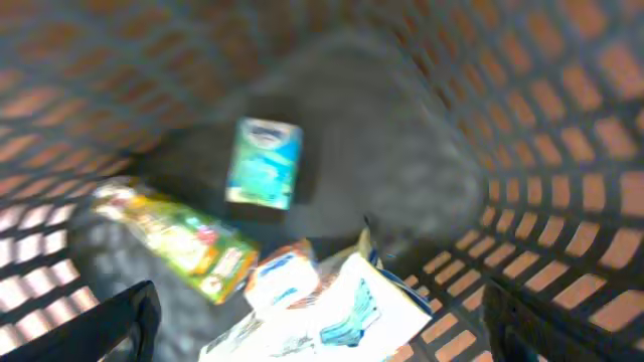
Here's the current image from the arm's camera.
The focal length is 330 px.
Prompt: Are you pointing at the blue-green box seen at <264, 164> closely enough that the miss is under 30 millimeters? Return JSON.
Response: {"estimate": false}

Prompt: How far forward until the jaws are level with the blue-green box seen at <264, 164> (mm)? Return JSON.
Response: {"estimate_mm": 220}

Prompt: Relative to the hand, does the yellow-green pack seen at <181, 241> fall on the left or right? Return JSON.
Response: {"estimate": "left"}

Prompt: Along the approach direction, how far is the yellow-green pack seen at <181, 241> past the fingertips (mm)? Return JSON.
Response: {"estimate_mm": 165}

